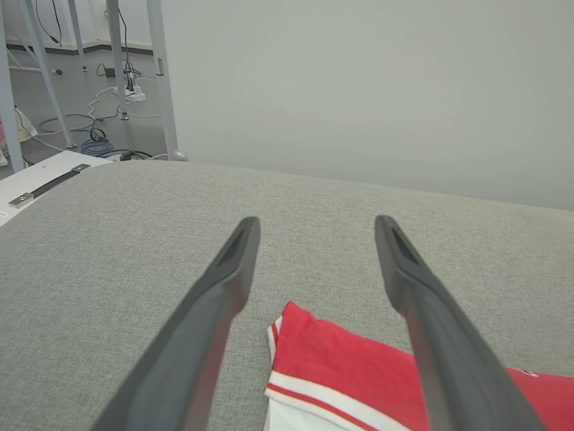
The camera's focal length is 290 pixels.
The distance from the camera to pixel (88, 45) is 97 in.
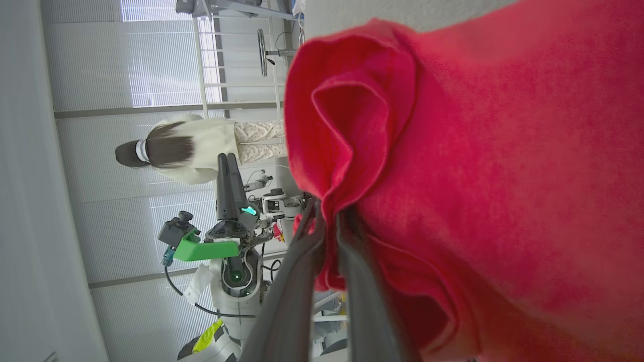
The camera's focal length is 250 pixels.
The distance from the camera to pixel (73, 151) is 82 in.
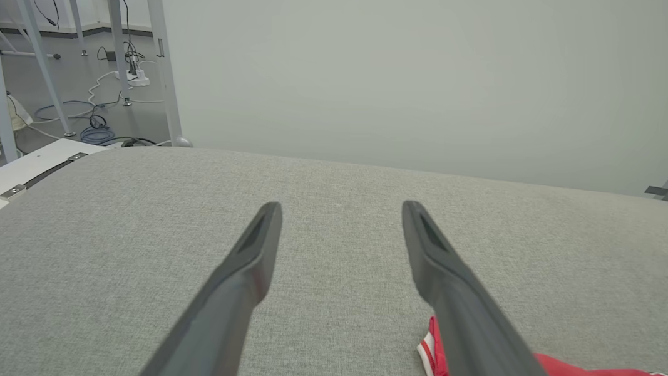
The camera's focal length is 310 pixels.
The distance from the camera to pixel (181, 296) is 9 in.
